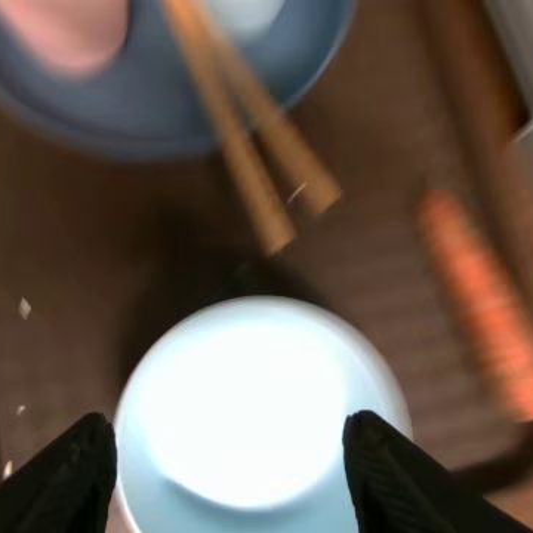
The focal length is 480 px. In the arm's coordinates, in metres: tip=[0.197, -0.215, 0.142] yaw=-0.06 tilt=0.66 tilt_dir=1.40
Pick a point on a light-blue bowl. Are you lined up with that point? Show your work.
Light-blue bowl: at (165, 510)
Where the gripper would land if lowered vertically: (197, 394)
Gap right in the image ≈ -0.014 m
Gap up in the image ≈ -0.049 m
Image right, in the arm's axes = (cos(yaw), sin(yaw)) = (cos(-0.06), sin(-0.06)) = (0.998, -0.060)
Image up, in the arm's axes = (-sin(yaw), cos(yaw)) = (0.060, 0.998)
Move = gap right × image right + gap up × image up = -0.014 × (0.998, -0.060) + (-0.049) × (0.060, 0.998) = (-0.017, -0.048) m
New position = tip + move = (0.197, -0.215) + (-0.017, -0.048) = (0.180, -0.263) m
Length of the move = √((-0.017)² + (-0.048)²) = 0.051 m
Lined up (within 0.02 m)? 0.051 ≥ 0.02, so no
